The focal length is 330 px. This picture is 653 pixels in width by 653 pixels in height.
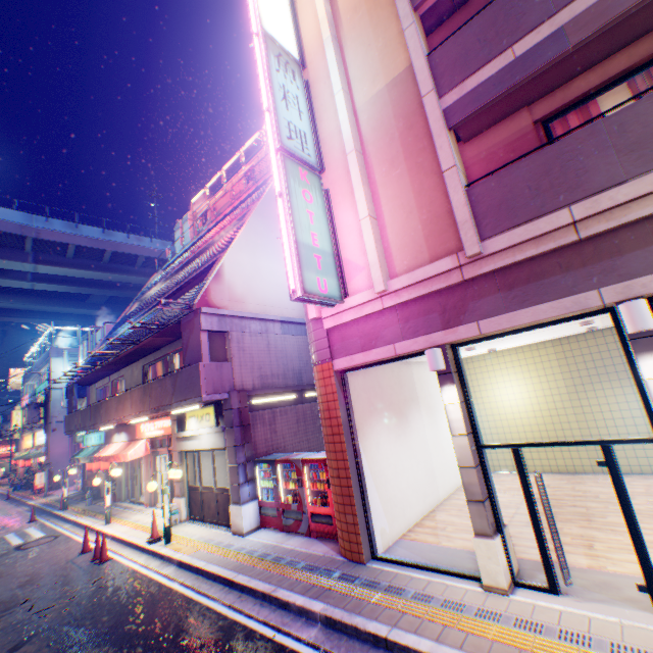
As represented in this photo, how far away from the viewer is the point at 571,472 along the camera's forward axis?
10.8m

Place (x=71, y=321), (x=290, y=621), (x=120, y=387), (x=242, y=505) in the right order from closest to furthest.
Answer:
1. (x=290, y=621)
2. (x=242, y=505)
3. (x=120, y=387)
4. (x=71, y=321)

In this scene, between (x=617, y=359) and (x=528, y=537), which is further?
(x=617, y=359)

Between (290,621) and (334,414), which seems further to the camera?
(334,414)

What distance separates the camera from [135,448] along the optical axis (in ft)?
49.4

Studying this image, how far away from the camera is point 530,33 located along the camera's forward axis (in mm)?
5516

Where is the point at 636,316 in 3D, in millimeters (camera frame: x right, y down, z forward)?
(4060, -127, 4281)

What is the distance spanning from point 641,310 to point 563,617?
176 inches

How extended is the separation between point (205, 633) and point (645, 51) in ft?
42.2

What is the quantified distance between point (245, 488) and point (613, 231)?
36.1 feet

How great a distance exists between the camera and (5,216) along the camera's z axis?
32.2 metres

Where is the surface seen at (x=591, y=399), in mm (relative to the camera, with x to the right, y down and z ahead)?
(8572, 2362, 10570)

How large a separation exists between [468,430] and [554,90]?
6782 millimetres

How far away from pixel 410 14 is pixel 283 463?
11.7 meters

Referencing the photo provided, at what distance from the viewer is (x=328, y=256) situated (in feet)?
24.8

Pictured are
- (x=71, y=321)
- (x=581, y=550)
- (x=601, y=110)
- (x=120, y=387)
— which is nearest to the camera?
(x=581, y=550)

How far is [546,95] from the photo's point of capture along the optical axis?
6.45m

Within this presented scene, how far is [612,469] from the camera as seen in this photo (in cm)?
485

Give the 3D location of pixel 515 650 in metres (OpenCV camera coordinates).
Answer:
(2.47, 4.24, 4.27)

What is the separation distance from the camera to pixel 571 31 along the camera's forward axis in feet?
16.8

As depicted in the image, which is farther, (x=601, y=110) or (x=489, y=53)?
(x=601, y=110)

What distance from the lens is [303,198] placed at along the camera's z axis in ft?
24.4

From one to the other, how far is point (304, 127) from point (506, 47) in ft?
14.9
